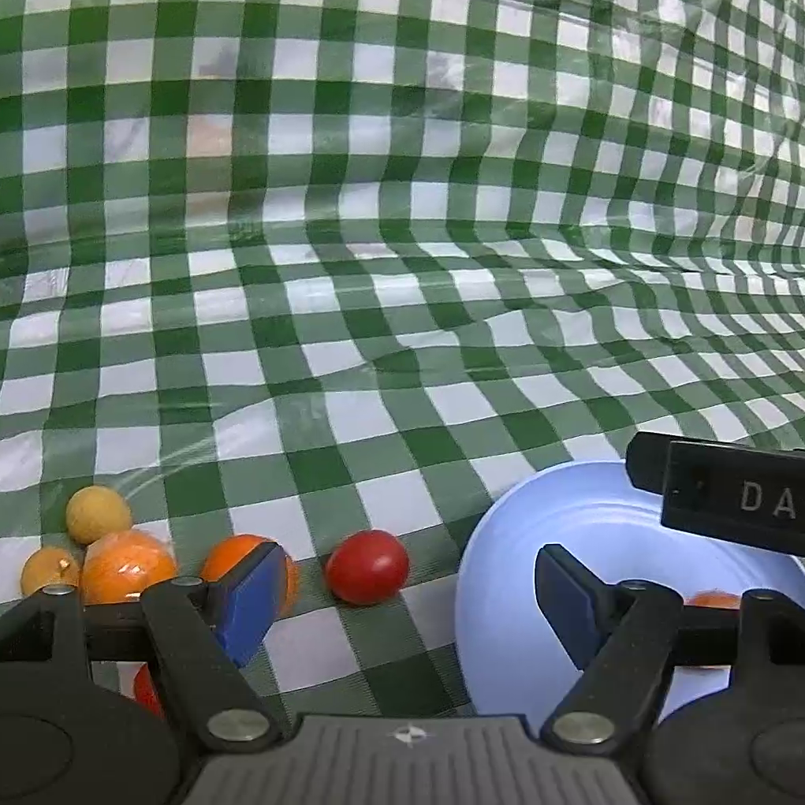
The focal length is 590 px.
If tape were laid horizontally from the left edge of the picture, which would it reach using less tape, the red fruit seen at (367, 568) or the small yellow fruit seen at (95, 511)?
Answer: The small yellow fruit.
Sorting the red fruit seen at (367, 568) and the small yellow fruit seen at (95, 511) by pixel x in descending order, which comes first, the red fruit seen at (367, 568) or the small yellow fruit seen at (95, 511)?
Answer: The red fruit.
